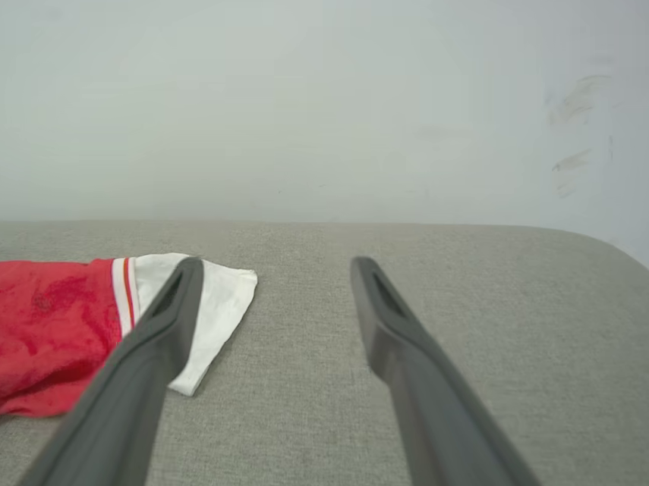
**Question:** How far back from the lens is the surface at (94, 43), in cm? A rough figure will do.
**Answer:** About 49cm

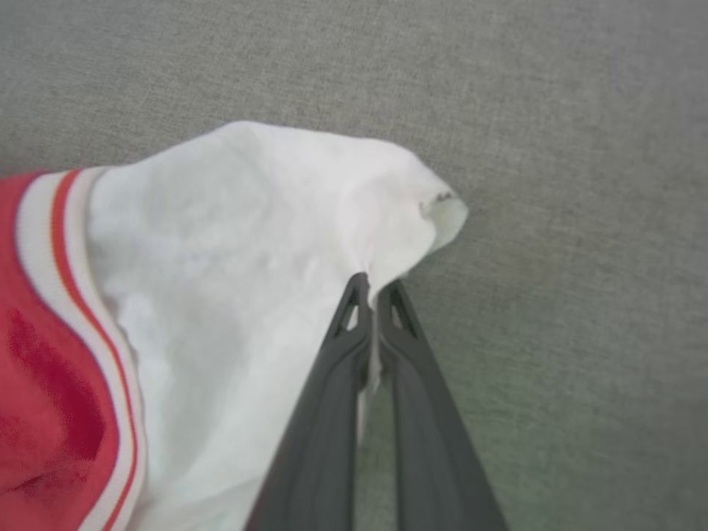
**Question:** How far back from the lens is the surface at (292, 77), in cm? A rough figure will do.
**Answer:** About 13cm

